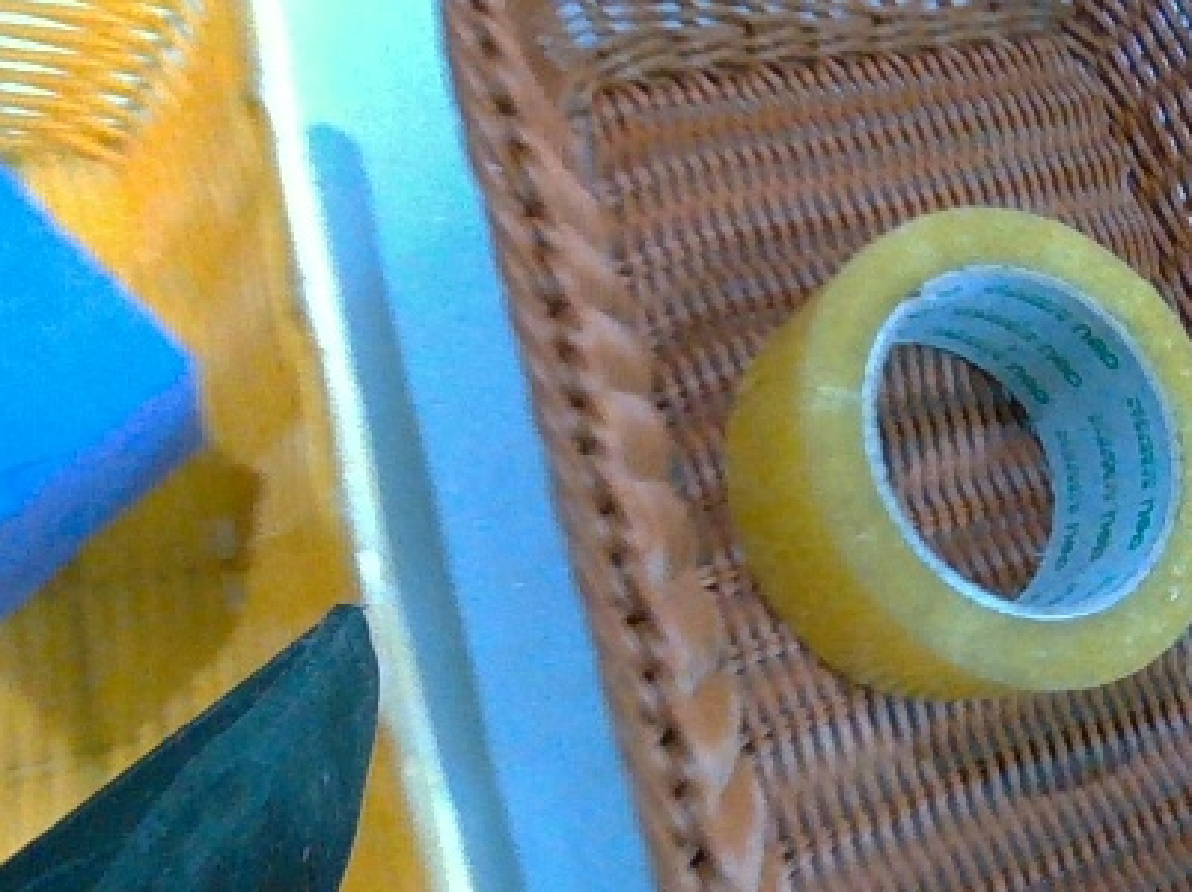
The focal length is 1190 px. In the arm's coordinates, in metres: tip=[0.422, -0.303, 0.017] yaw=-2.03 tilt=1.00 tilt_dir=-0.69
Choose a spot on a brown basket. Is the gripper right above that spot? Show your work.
Brown basket: pixel (590, 364)
Going straight down, the gripper lands at: (463, 841)
Error right in the image ≈ 0.004 m
Error up in the image ≈ 0.083 m
Image right, in the arm's axes = (cos(yaw), sin(yaw)) = (cos(-2.03), sin(-2.03)) = (-0.443, -0.896)
Image up, in the arm's axes = (-sin(yaw), cos(yaw)) = (0.896, -0.443)
Move = error right * image right + error up * image up = 0.004 * (-0.443, -0.896) + 0.083 * (0.896, -0.443) = (0.073, -0.040) m
New position = tip + move = (0.422, -0.303) + (0.073, -0.040) = (0.495, -0.343) m
Distance to move = sqrt(0.073^2 + (-0.040)^2) = 0.083 m
Lined up (within 0.02 m)? 0.083 >= 0.02, so no
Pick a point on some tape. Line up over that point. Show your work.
Tape: pixel (982, 456)
Going straight down, the gripper lands at: (463, 841)
Error right in the image ≈ 0.125 m
Error up in the image ≈ 0.103 m
Image right, in the arm's axes = (cos(yaw), sin(yaw)) = (cos(-2.03), sin(-2.03)) = (-0.443, -0.896)
Image up, in the arm's axes = (-sin(yaw), cos(yaw)) = (0.896, -0.443)
Move = error right * image right + error up * image up = 0.125 * (-0.443, -0.896) + 0.103 * (0.896, -0.443) = (0.037, -0.158) m
New position = tip + move = (0.422, -0.303) + (0.037, -0.158) = (0.459, -0.461) m
Distance to move = sqrt(0.037^2 + (-0.158)^2) = 0.162 m
Lined up to begin with (within 0.02 m)? 0.162 >= 0.02, so no
